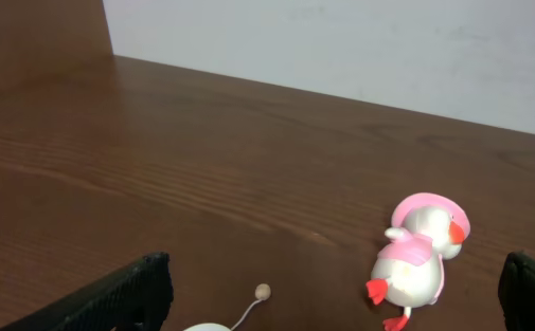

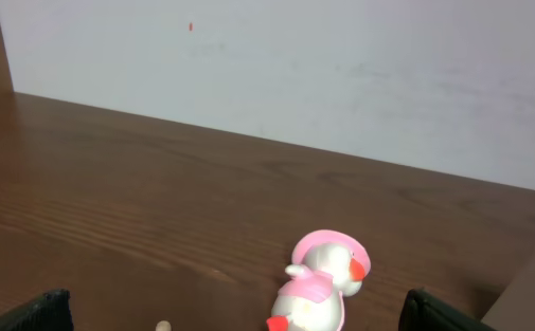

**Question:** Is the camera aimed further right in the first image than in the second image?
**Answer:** No

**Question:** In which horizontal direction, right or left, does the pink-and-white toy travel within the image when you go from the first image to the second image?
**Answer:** Left

